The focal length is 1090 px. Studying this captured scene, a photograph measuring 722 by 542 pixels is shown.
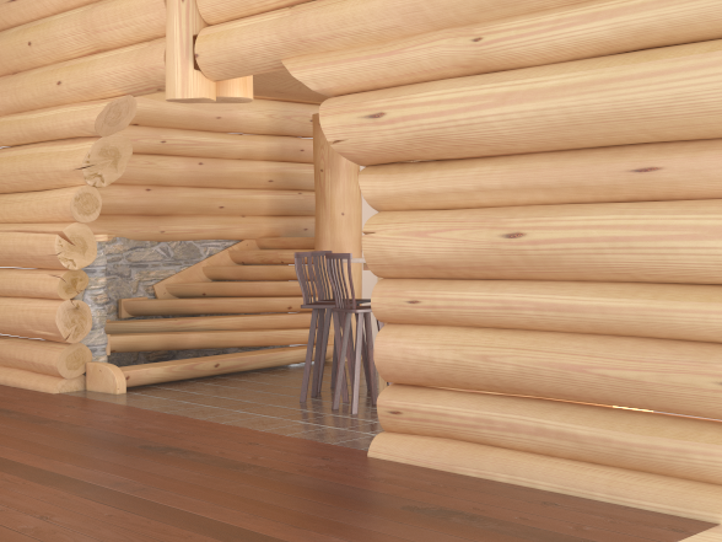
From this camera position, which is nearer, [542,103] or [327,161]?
[542,103]

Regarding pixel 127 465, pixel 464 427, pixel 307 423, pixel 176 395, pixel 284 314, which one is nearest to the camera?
pixel 464 427

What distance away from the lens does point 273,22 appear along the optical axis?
26.6ft

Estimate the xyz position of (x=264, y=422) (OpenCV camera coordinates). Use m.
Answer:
(-0.75, 1.19, 8.77)

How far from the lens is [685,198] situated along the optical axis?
574 centimetres

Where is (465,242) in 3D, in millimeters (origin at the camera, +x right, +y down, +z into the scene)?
(646, -174, 6670)

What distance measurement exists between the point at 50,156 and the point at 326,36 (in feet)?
14.0

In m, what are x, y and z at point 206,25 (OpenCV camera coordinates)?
(-1.26, -2.01, 8.96)

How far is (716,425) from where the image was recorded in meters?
5.57

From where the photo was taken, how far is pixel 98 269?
36.2ft

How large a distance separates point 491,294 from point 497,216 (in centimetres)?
47

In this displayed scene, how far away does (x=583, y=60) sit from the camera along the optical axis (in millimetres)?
6109

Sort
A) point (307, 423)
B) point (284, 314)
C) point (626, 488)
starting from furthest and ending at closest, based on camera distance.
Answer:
point (284, 314), point (307, 423), point (626, 488)

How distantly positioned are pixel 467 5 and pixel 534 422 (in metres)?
2.57

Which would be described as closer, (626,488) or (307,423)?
(626,488)

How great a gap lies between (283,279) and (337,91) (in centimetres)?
558

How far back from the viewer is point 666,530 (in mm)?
5305

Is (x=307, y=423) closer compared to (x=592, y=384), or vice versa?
(x=592, y=384)

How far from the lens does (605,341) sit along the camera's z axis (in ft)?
19.8

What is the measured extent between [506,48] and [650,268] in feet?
5.44

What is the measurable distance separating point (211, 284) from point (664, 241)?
26.3 feet

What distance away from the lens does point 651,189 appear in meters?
5.84

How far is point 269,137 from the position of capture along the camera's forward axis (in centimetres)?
1385
